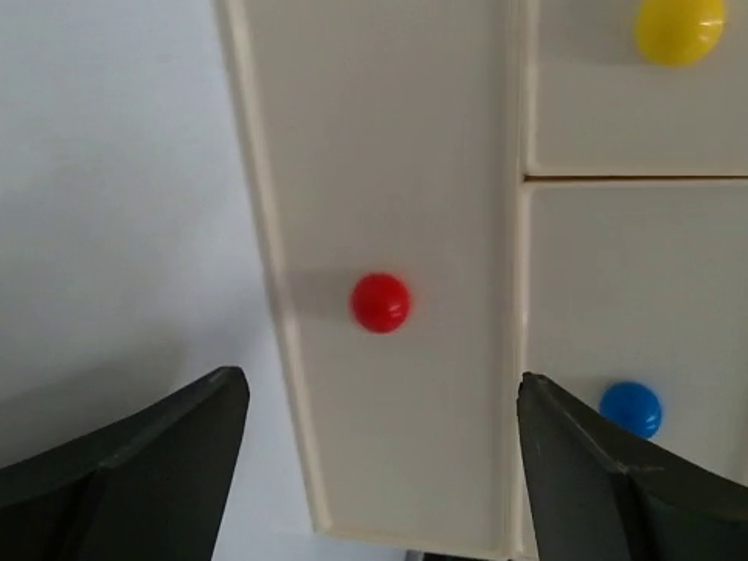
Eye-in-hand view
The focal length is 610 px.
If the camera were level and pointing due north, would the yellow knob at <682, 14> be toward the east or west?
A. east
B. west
A
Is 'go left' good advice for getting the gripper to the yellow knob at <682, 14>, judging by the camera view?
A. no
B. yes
A
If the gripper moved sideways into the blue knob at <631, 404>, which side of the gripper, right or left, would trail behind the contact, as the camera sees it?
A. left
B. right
A
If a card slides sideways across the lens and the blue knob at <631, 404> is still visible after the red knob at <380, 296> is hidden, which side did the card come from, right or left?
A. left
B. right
A
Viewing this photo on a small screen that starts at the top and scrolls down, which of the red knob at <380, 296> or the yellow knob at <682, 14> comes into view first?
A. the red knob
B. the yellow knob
B
